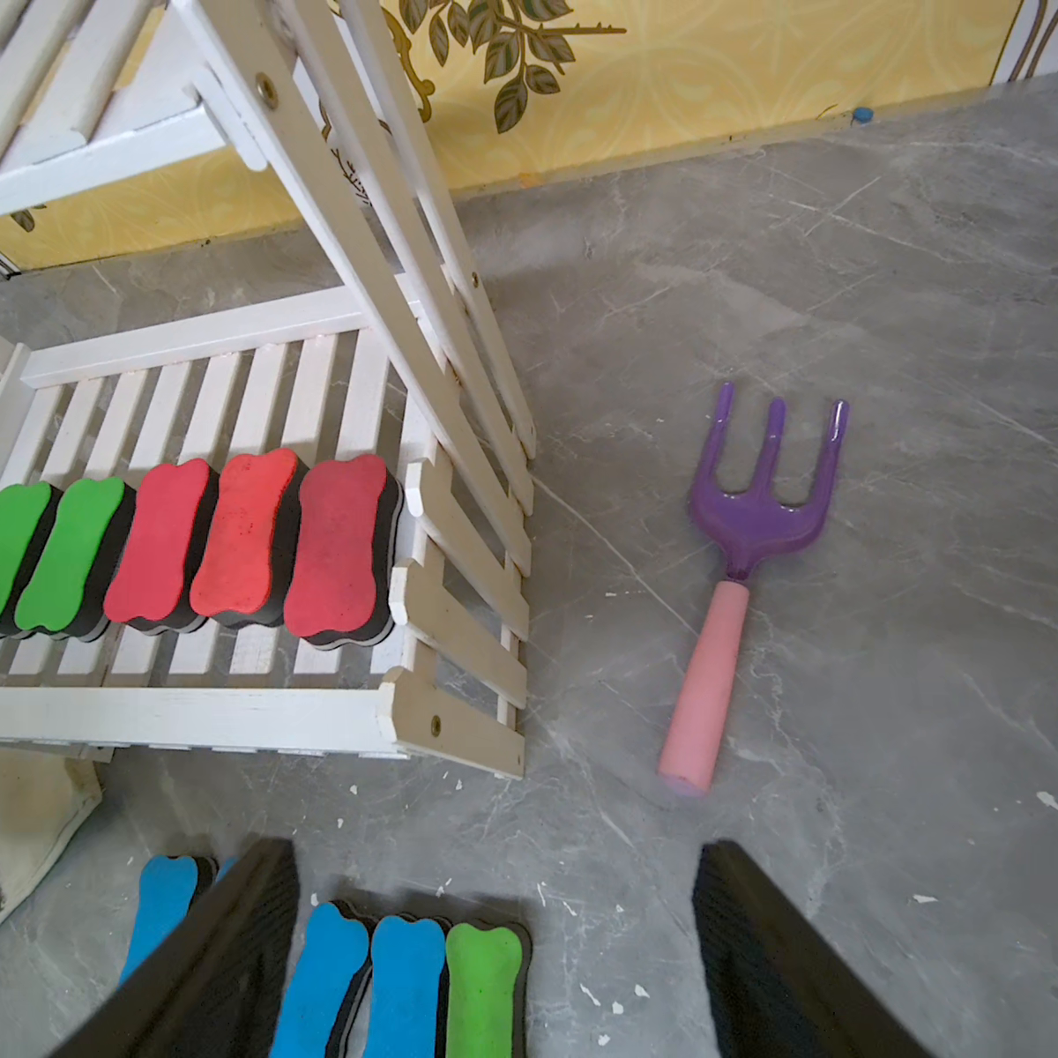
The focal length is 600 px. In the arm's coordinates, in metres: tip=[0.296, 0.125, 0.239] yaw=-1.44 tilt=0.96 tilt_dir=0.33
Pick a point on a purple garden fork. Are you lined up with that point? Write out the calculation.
Purple garden fork: pixel (750, 523)
Spot straight below the gripper: (617, 863)
Offset right in the image ≈ 0.090 m
Offset up in the image ≈ 0.160 m
Image right, in the arm's axes = (cos(yaw), sin(yaw)) = (cos(-1.44), sin(-1.44)) = (0.130, -0.991)
Image up, in the arm's axes = (-sin(yaw), cos(yaw)) = (0.991, 0.130)
Move = offset right · image right + offset up · image up = 0.090 · (0.130, -0.991) + 0.160 · (0.991, 0.130) = (0.170, -0.068) m
Target = tip + move = (0.296, 0.125) + (0.170, -0.068) = (0.466, 0.057) m
Distance to move = √(0.170² + (-0.068)²) = 0.183 m
Lined up (within 0.02 m)? 0.183 ≥ 0.02, so no
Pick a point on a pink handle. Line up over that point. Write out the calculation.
Pink handle: pixel (704, 699)
Spot straight below the gripper: (617, 863)
Offset right in the image ≈ 0.050 m
Offset up in the image ≈ 0.068 m
Image right, in the arm's axes = (cos(yaw), sin(yaw)) = (cos(-1.44), sin(-1.44)) = (0.130, -0.991)
Image up, in the arm's axes = (-sin(yaw), cos(yaw)) = (0.991, 0.130)
Move = offset right · image right + offset up · image up = 0.050 · (0.130, -0.991) + 0.068 · (0.991, 0.130) = (0.074, -0.041) m
Target = tip + move = (0.296, 0.125) + (0.074, -0.041) = (0.370, 0.084) m
Distance to move = √(0.074² + (-0.041)²) = 0.085 m
Lined up before moving (within 0.02 m)? 0.085 ≥ 0.02, so no
